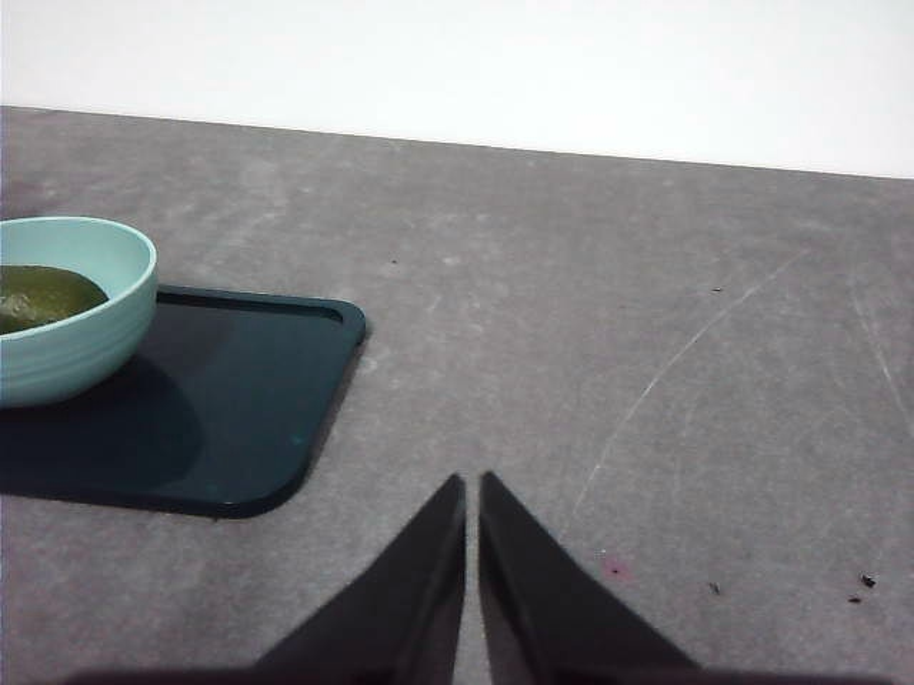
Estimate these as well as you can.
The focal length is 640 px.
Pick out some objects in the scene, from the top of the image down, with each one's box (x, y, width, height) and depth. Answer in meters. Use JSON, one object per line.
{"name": "light green bowl", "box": [0, 217, 157, 191], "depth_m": 0.266}
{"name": "dark green avocado", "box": [0, 265, 109, 69], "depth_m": 0.285}
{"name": "black tray", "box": [0, 287, 366, 231], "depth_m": 0.307}

